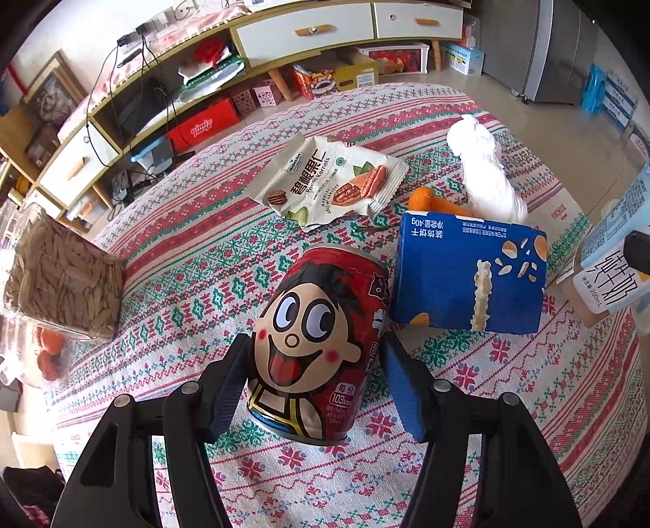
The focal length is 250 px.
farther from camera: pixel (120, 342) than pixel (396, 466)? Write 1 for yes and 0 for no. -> 1
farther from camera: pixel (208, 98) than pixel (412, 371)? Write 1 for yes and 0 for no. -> 1
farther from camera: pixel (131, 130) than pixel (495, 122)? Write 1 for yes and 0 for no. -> 1
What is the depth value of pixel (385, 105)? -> Around 234 mm.
